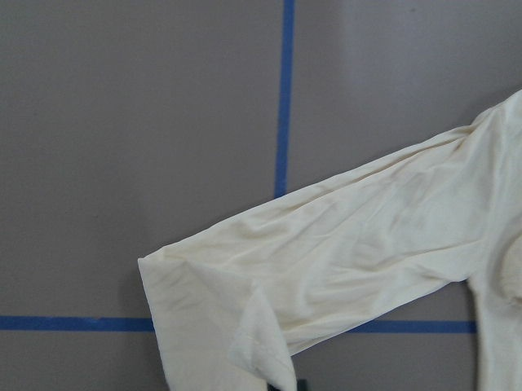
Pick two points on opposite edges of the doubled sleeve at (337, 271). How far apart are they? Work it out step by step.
Real size ≈ 30.8 cm
Endpoints: (159, 347), (492, 207)
Size in pixels = sqrt((492 - 159)^2 + (347 - 207)^2) = 361 px
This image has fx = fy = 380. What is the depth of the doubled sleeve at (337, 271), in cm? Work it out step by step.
Depth = focal length * real size / size in pixels = 380 * 30.8 / 361 = 32.4 cm
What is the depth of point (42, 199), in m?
0.29
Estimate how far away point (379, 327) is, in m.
0.31
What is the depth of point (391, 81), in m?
0.35
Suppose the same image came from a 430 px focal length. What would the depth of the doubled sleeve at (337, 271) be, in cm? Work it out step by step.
Depth = focal length * real size / size in pixels = 430 * 30.8 / 361 = 36.7 cm
